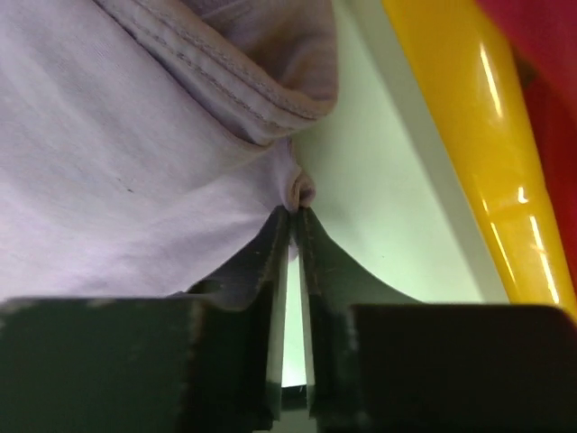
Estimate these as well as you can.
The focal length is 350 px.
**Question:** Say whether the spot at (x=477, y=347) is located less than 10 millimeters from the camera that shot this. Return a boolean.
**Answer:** False

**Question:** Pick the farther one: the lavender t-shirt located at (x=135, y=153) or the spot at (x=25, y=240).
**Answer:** The spot at (x=25, y=240).

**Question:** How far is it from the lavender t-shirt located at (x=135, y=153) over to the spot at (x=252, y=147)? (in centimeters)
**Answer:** 5.4 centimeters.

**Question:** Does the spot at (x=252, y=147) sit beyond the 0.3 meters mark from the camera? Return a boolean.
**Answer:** False

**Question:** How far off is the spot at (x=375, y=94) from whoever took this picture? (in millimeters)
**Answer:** 134 millimeters.

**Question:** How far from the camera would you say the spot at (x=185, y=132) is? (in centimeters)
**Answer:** 14.6 centimeters.

